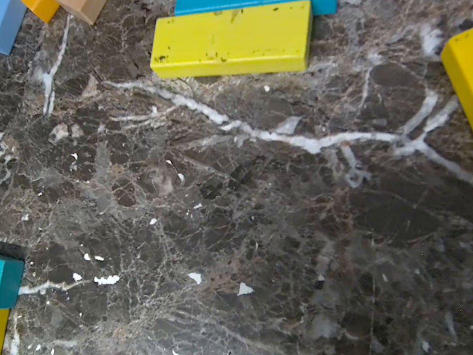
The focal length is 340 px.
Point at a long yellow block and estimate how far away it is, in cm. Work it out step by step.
Position in the image: (255, 38)
Edge pixels: (153, 44), (310, 35)
Span in the image = sqrt((310 - 153)^2 + (44 - 35)^2) = 157 px
Actual span ≈ 8.9 cm
Distance = focal length * actual span / span in the image = 340 * 8.9 / 157 = 19.3 cm
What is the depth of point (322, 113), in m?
0.174
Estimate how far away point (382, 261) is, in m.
0.155
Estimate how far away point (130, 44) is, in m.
0.221
